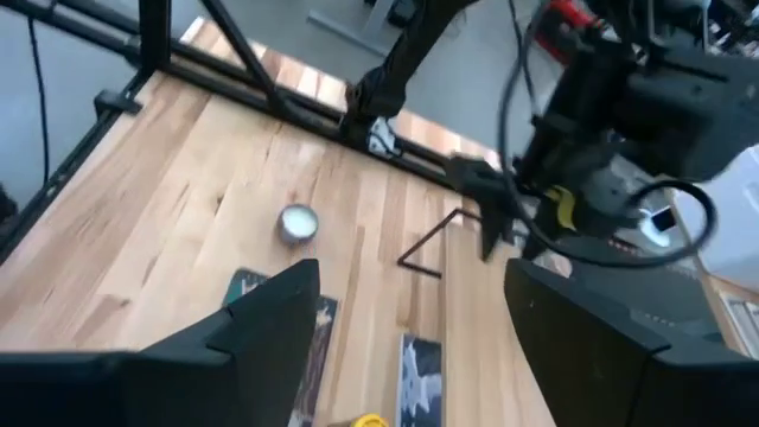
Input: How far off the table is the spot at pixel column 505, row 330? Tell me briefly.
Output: Its height is 14.5 cm.
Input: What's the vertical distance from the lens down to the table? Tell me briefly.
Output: The camera is at 52.9 cm.
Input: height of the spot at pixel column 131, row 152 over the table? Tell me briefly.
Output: Its height is 0.0 cm.
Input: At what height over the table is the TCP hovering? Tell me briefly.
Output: I'd estimate 44.2 cm.
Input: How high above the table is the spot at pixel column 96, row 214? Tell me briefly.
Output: It's 0.0 cm up.
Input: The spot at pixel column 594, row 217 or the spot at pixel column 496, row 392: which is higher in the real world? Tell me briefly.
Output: The spot at pixel column 594, row 217 is higher.
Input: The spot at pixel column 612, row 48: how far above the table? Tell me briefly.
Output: It's 44.7 cm up.
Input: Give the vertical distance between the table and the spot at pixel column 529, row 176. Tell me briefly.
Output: It's 34.3 cm up.
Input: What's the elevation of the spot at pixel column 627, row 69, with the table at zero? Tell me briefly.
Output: Its height is 44.5 cm.
